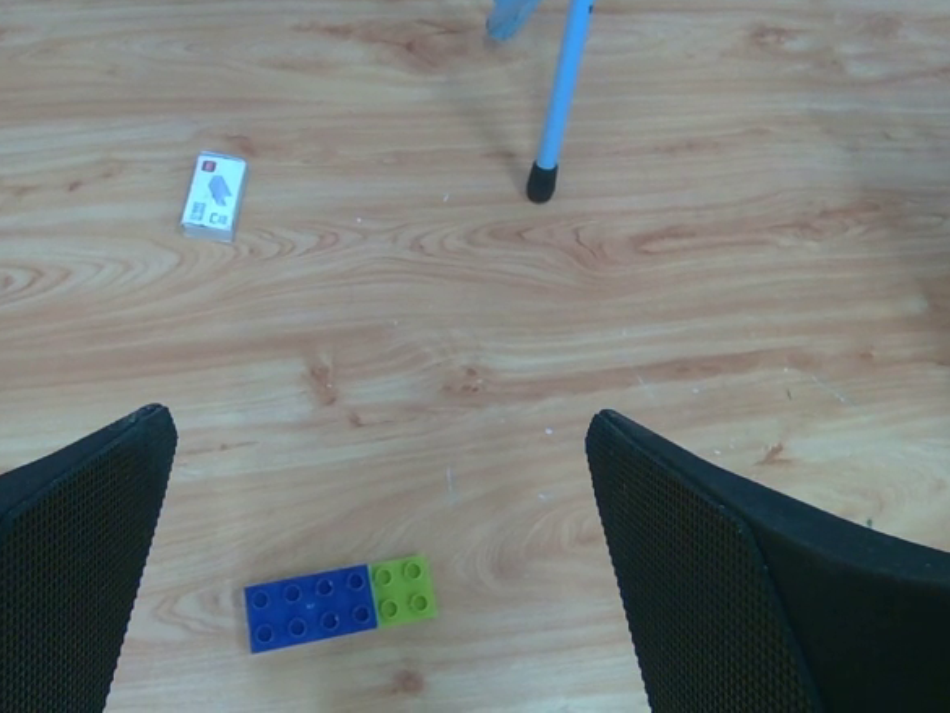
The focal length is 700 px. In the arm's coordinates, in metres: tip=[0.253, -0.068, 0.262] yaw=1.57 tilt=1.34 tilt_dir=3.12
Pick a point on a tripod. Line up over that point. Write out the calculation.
Tripod: at (559, 96)
Going straight down, the gripper lands at: (334, 572)
Gap right in the picture ~ 0.125 m
Gap up in the picture ~ 0.280 m
Picture right, in the arm's axes = (cos(yaw), sin(yaw)) = (cos(1.57), sin(1.57)) = (0.001, 1.000)
Picture up, in the arm's axes = (-sin(yaw), cos(yaw)) = (-1.000, 0.001)
Move = gap right * picture right + gap up * picture up = 0.125 * (0.001, 1.000) + 0.280 * (-1.000, 0.001) = (-0.280, 0.125) m
Goal = tip + move = (0.253, -0.068) + (-0.280, 0.125) = (-0.027, 0.057) m
Length of the move = sqrt((-0.280)**2 + 0.125**2) = 0.307 m
Already lined up (within 0.02 m)? 0.307 >= 0.02, so no
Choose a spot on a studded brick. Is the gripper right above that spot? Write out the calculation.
Studded brick: at (341, 603)
Going straight down, the gripper lands at: (334, 572)
Gap right in the picture ~ 0.004 m
Gap up in the picture ~ -0.015 m
Picture right, in the arm's axes = (cos(yaw), sin(yaw)) = (cos(1.57), sin(1.57)) = (0.001, 1.000)
Picture up, in the arm's axes = (-sin(yaw), cos(yaw)) = (-1.000, 0.001)
Move = gap right * picture right + gap up * picture up = 0.004 * (0.001, 1.000) + (-0.015) * (-1.000, 0.001) = (0.015, 0.004) m
Goal = tip + move = (0.253, -0.068) + (0.015, 0.004) = (0.268, -0.064) m
Length of the move = sqrt(0.015**2 + 0.004**2) = 0.016 m
Lined up (within 0.02 m)? 0.016 < 0.02, so yes
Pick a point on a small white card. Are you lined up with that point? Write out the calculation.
Small white card: at (215, 195)
Going straight down, the gripper lands at: (334, 572)
Gap right in the picture ~ -0.088 m
Gap up in the picture ~ 0.227 m
Picture right, in the arm's axes = (cos(yaw), sin(yaw)) = (cos(1.57), sin(1.57)) = (0.001, 1.000)
Picture up, in the arm's axes = (-sin(yaw), cos(yaw)) = (-1.000, 0.001)
Move = gap right * picture right + gap up * picture up = -0.088 * (0.001, 1.000) + 0.227 * (-1.000, 0.001) = (-0.227, -0.088) m
Goal = tip + move = (0.253, -0.068) + (-0.227, -0.088) = (0.026, -0.156) m
Length of the move = sqrt((-0.227)**2 + (-0.088)**2) = 0.243 m
Lined up (within 0.02 m)? 0.243 >= 0.02, so no
